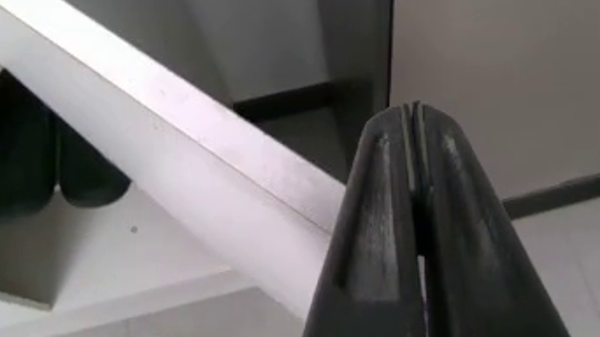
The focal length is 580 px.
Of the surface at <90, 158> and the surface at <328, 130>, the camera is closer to the surface at <90, 158>.
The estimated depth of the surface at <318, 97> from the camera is one thousand forty-two millimetres.
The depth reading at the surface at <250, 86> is nine hundred eighty-six millimetres.
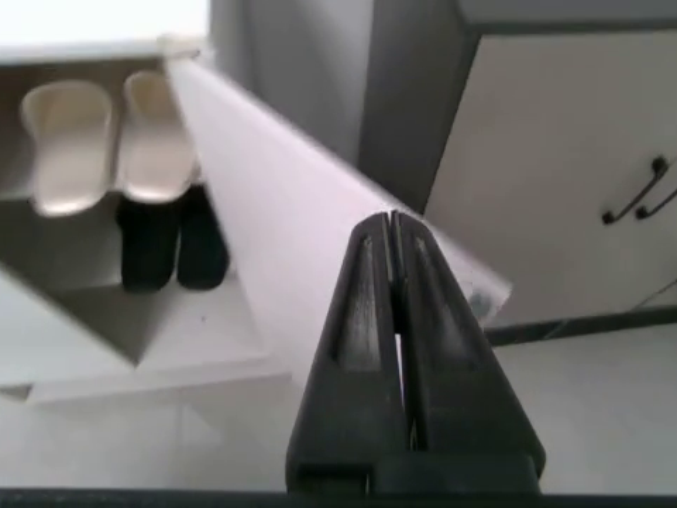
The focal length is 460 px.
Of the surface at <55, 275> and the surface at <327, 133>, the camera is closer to the surface at <55, 275>.
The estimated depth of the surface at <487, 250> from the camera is six hundred twenty-seven millimetres.
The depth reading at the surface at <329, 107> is seven hundred ninety-three millimetres.
